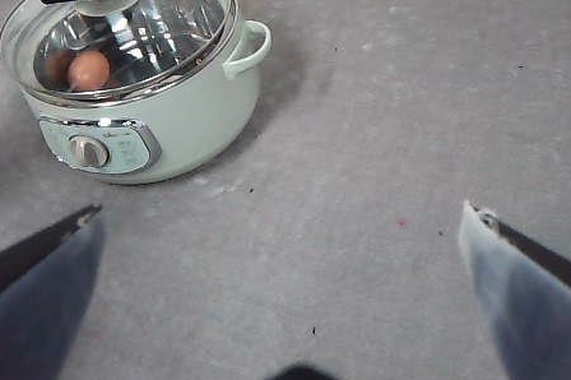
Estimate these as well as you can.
the pot at pixel (182, 130) side-to-side offset (centimeters; count left as positive) ... +10.7
depth at the pot at pixel (182, 130) (centimeters) ... 55.7
